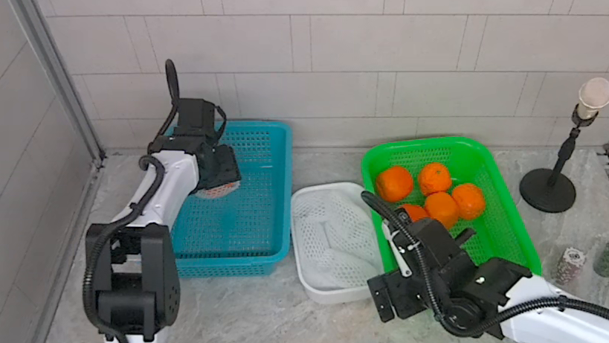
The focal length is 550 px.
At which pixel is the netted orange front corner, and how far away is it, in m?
(470, 200), 1.061 m
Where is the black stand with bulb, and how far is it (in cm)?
(548, 190), 114.1 cm
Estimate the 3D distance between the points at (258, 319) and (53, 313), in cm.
36.0
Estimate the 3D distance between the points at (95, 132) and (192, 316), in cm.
50.6
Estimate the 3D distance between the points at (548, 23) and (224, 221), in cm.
73.0
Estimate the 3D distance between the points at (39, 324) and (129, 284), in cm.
47.8
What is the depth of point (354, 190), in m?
1.10
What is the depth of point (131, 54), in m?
1.07
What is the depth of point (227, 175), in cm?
98.2
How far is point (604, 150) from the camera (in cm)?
125.3
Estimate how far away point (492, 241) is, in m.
1.06
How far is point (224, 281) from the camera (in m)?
1.01
